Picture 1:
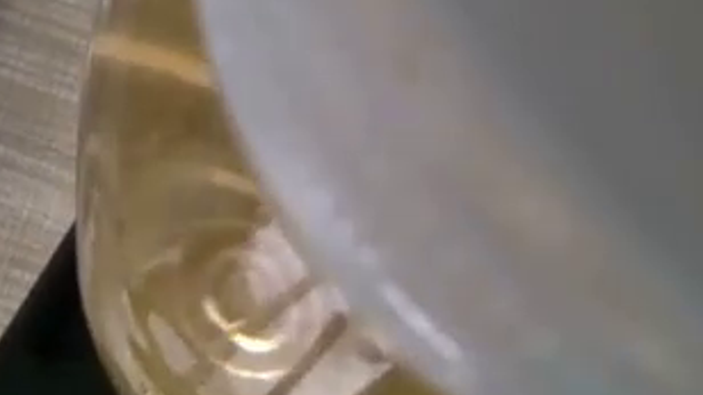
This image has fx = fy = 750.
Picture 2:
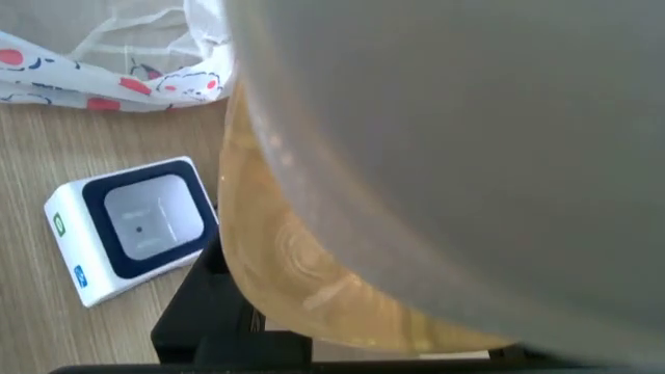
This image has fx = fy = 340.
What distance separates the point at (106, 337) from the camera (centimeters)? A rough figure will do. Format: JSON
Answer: {"estimate_cm": 29}
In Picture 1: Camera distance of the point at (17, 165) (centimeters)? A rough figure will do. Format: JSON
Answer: {"estimate_cm": 18}
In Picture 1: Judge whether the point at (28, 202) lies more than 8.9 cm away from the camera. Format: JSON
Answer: {"estimate": true}
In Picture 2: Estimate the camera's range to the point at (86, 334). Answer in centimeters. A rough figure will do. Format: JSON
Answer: {"estimate_cm": 28}
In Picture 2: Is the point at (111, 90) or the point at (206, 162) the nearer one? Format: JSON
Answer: {"estimate": "point at (111, 90)"}
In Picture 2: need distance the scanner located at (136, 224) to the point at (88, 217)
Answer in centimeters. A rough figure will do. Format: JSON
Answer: {"estimate_cm": 3}
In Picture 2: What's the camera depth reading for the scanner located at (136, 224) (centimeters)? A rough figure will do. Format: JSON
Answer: {"estimate_cm": 28}
